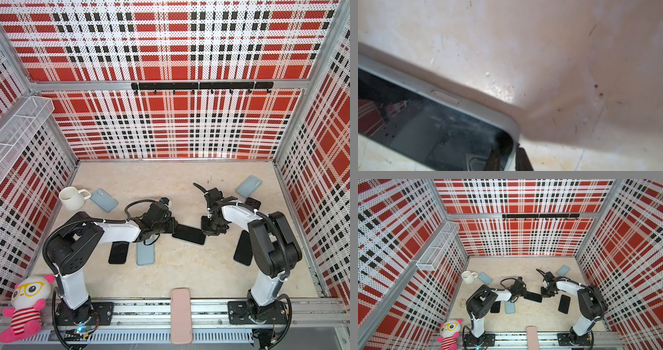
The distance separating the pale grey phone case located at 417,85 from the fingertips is 7.2 cm.
